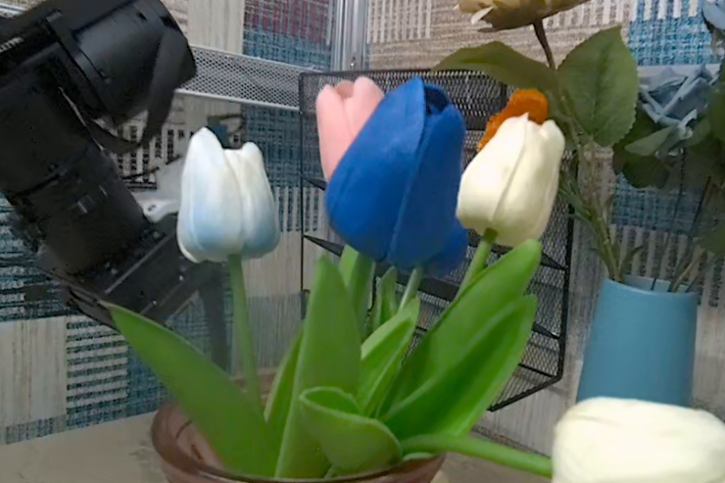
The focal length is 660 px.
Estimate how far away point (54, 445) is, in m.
0.67
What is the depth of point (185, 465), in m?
0.19
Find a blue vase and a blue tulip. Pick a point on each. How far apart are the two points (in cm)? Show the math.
Blue vase: at (642, 338), depth ≈ 50.1 cm
Blue tulip: at (401, 167), depth ≈ 15.6 cm
Offset across the image ≈ 18.7 cm
Depth offset = 50.1 − 15.6 = 34.5 cm
Total distance = √(offset across the image² + depth offset²) = √(18.7² + 34.5²) = 39.2 cm
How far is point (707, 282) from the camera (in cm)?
63.4
